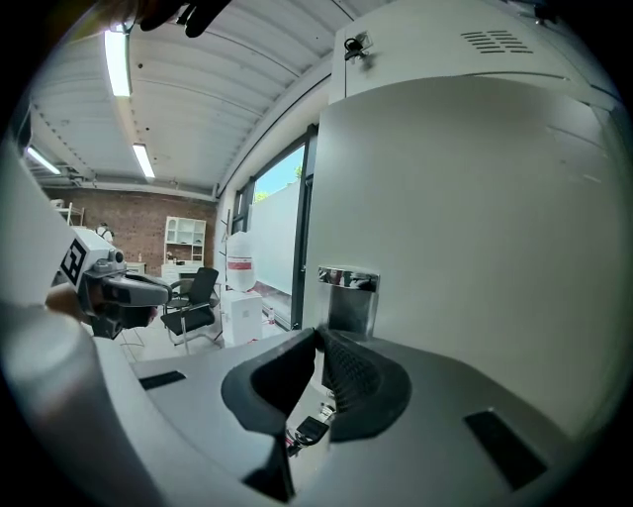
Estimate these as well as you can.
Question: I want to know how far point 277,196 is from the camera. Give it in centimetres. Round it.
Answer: Roughly 182 centimetres

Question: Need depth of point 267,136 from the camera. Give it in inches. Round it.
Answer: Roughly 59 inches

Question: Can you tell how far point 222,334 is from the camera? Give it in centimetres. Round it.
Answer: Roughly 176 centimetres

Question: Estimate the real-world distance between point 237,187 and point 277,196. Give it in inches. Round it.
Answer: Roughly 76 inches

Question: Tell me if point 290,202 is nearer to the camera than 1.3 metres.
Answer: No

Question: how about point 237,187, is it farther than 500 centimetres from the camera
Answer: No

